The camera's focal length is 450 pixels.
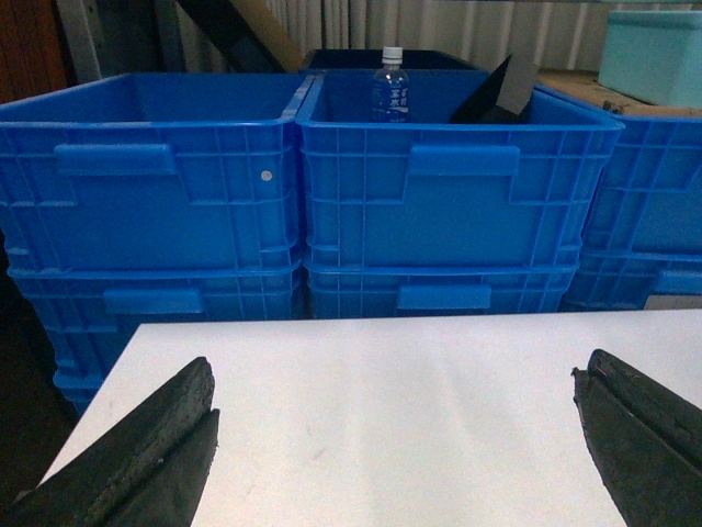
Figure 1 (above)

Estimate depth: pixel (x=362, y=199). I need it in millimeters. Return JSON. {"value_mm": 446}
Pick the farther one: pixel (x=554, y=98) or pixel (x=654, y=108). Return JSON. {"value": "pixel (x=554, y=98)"}
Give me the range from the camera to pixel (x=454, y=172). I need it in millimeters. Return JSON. {"value_mm": 419}
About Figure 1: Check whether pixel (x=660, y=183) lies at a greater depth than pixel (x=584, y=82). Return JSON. {"value": false}
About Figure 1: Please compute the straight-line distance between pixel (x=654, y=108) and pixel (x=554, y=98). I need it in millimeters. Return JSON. {"value_mm": 122}
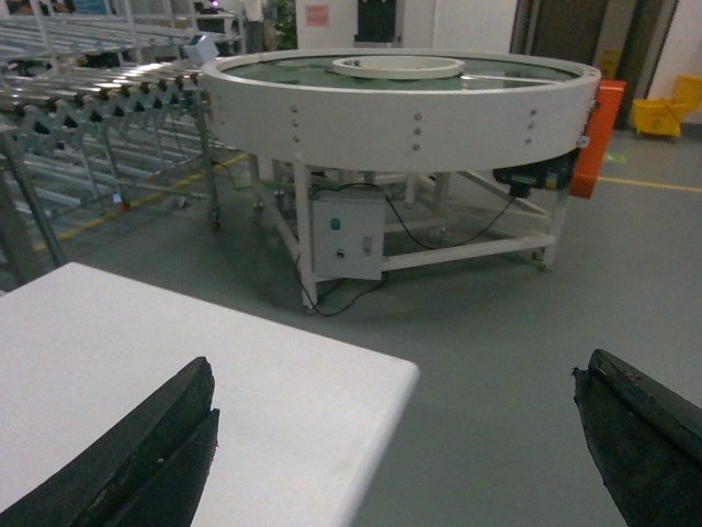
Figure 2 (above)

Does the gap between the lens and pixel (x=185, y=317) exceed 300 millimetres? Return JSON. {"value": true}
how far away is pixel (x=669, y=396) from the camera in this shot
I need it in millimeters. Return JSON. {"value_mm": 80}
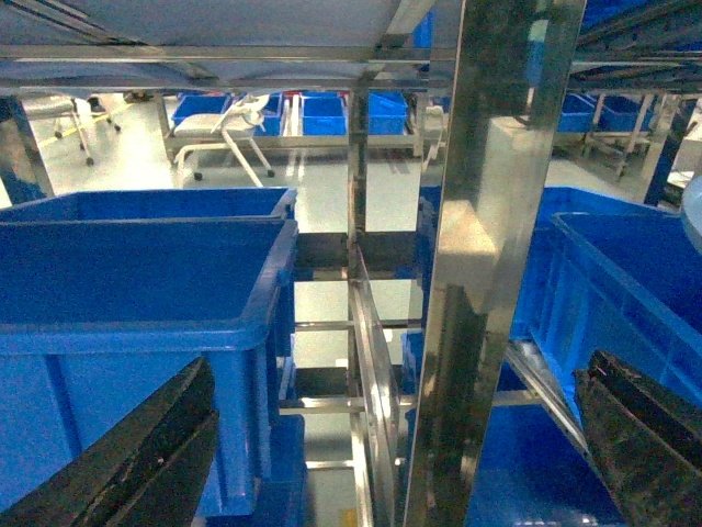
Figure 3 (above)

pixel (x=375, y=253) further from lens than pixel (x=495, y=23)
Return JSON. {"value": true}
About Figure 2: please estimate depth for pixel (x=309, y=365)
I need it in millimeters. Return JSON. {"value_mm": 444}
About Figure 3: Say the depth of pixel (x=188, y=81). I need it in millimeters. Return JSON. {"value_mm": 609}
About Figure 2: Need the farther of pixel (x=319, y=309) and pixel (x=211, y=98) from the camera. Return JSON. {"value": "pixel (x=319, y=309)"}
